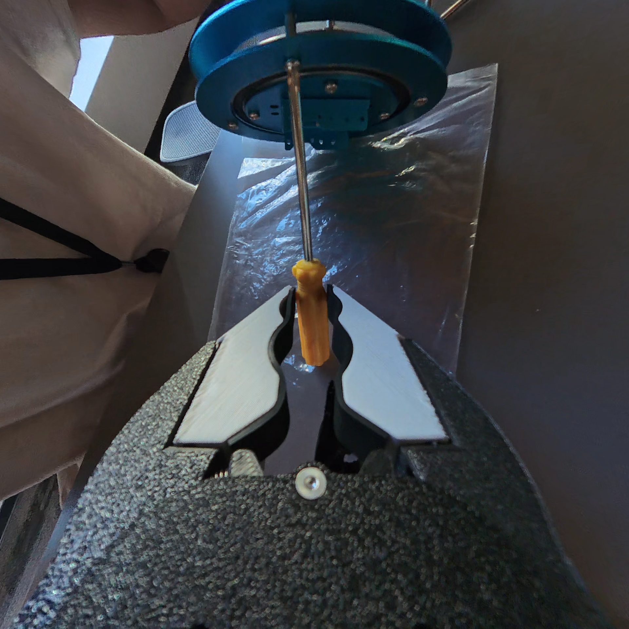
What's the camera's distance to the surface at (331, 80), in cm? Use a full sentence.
The surface at (331, 80) lies at roughly 10.4 cm from the camera.
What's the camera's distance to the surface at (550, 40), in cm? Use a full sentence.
The surface at (550, 40) lies at roughly 15.4 cm from the camera.
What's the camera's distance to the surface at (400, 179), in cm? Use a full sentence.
The surface at (400, 179) lies at roughly 17.4 cm from the camera.
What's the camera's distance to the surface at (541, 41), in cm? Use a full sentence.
The surface at (541, 41) lies at roughly 15.5 cm from the camera.
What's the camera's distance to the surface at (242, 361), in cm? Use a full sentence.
The surface at (242, 361) lies at roughly 8.6 cm from the camera.
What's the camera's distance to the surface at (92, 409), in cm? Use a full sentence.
The surface at (92, 409) lies at roughly 25.2 cm from the camera.
